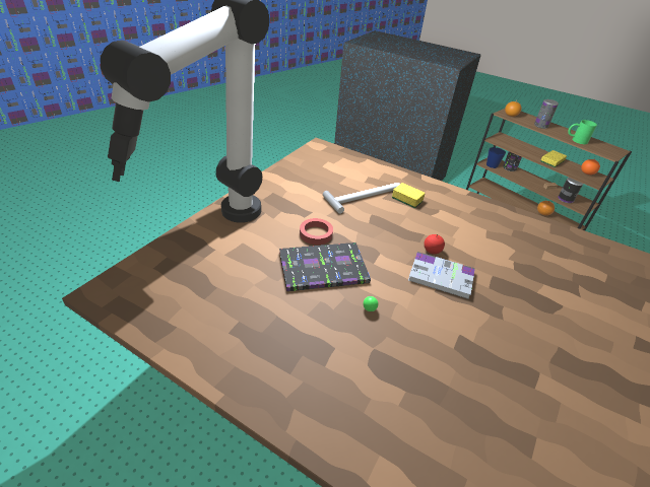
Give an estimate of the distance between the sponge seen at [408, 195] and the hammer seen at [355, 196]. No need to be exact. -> 19 cm
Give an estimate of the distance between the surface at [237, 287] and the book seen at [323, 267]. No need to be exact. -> 25 cm
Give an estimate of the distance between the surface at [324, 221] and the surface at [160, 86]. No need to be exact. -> 63 cm
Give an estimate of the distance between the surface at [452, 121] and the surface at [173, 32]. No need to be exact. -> 199 cm
